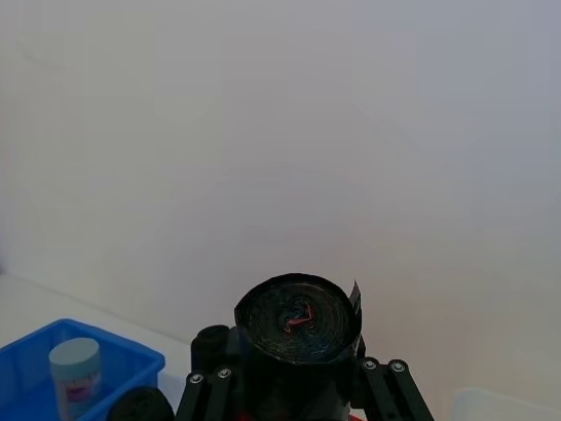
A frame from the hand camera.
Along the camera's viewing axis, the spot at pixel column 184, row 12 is 0.48 m out.
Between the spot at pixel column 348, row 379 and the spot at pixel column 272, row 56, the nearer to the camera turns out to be the spot at pixel column 348, row 379.
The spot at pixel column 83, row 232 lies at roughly 0.65 m from the camera.
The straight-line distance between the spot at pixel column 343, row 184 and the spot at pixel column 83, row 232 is 0.45 m.
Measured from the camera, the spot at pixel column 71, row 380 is 0.42 m away.
